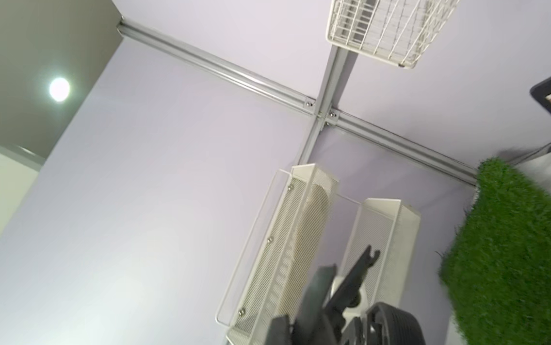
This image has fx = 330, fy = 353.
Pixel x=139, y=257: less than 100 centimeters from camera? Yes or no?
Yes
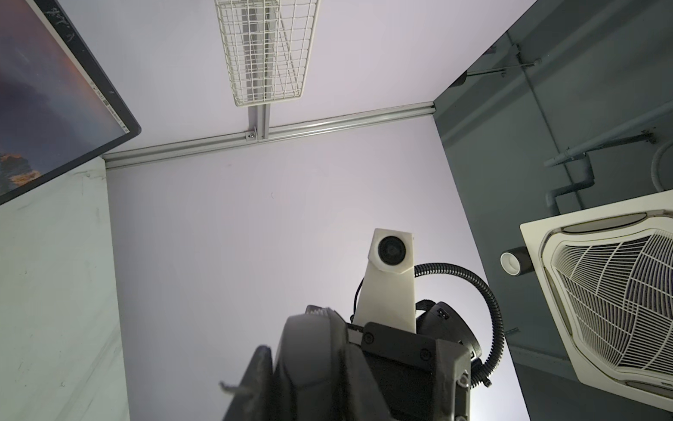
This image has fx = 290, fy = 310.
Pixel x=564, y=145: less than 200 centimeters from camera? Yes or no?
No
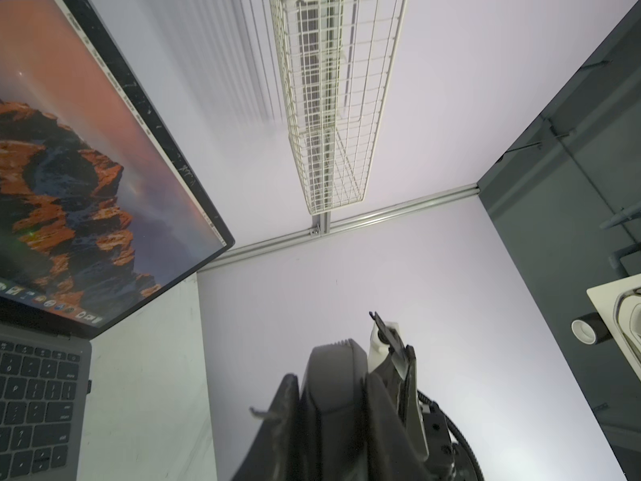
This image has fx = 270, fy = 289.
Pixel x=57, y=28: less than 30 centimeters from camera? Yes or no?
Yes
